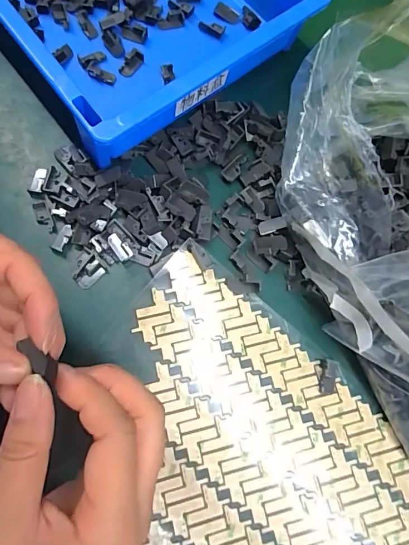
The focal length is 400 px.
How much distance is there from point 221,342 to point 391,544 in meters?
0.15

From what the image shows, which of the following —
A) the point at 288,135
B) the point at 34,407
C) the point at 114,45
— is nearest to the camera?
the point at 34,407

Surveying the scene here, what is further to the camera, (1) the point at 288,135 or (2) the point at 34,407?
(1) the point at 288,135

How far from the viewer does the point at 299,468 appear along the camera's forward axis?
0.28 metres

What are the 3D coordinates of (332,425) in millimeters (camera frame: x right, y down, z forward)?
(79, 90, 289)

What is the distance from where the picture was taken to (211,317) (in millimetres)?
284

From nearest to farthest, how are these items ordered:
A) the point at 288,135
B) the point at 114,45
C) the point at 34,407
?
the point at 34,407
the point at 288,135
the point at 114,45

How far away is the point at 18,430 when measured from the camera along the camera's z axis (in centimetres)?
16.7

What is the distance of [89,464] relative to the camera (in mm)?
170

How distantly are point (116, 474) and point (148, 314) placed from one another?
0.392 feet

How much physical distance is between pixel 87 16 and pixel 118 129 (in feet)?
0.48

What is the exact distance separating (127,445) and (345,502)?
0.568 feet

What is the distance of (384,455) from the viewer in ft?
0.95

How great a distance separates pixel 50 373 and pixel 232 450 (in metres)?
0.14

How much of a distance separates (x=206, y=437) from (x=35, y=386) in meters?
0.14

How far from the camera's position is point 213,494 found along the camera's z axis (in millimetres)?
272

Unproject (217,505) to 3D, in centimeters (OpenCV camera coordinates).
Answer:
(0.5, 13.0, 27.1)

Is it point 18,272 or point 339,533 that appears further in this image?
point 339,533

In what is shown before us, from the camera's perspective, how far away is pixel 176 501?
266mm

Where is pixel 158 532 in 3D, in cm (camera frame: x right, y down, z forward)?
(-2.9, 14.0, 26.1)

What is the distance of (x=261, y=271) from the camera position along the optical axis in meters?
0.30

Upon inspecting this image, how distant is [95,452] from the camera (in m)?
0.17
